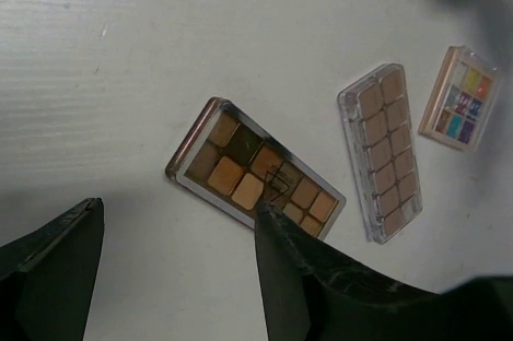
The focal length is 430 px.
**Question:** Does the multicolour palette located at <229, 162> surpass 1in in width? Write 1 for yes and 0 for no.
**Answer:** 1

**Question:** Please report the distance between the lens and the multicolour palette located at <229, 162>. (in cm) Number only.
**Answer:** 24

